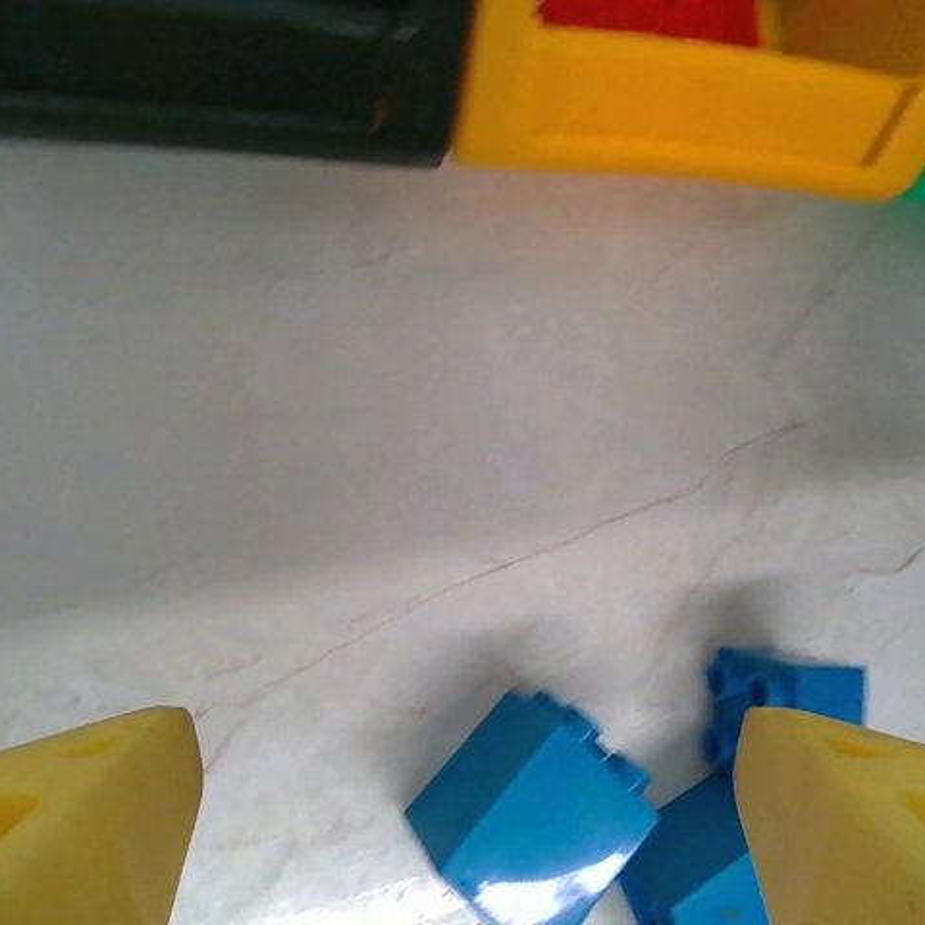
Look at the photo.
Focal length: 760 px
Q1. After mirroring the image top-to-bottom, is the orange bin at (841, 110) on the right or left side?
Options: left | right
A1. right

Q2. Were the wrist camera rolled upside down about its lens axis, would the blue lego at (536, 814) show up to the left or right of the blue brick at (690, 875)?
Options: left | right
A2. right

Q3. Approaching the blue brick at (690, 875) to sweep it apart from the blue lego at (536, 814): come at it from the left or right, in camera terms?
Options: right | left
A3. left

Q4. If a hook dragged the orange bin at (841, 110) horizontally until it lined up with the picture's centre, would it move right or left?
Options: left | right
A4. left

